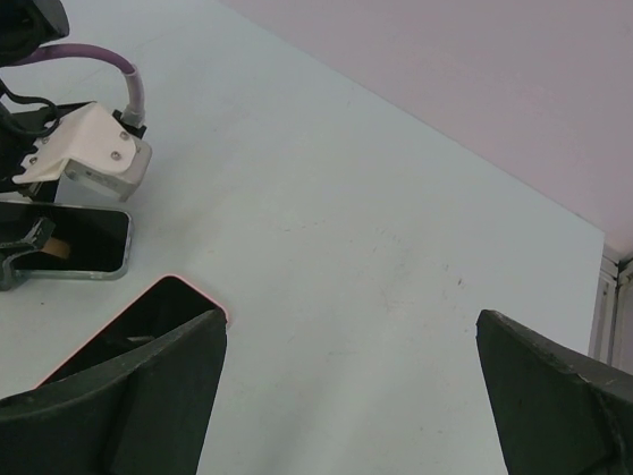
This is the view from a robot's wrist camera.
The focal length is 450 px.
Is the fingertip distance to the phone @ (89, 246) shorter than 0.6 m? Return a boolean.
true
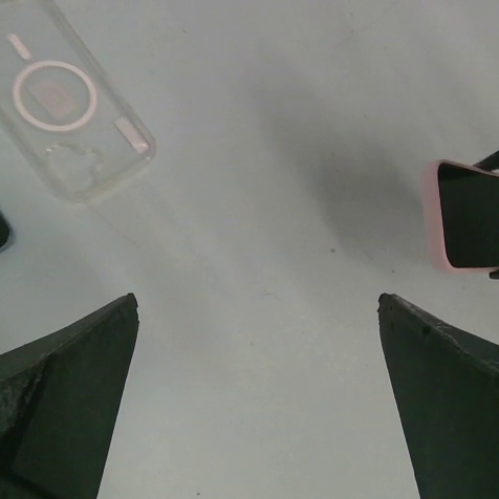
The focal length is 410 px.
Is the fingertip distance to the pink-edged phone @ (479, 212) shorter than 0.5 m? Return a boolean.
true
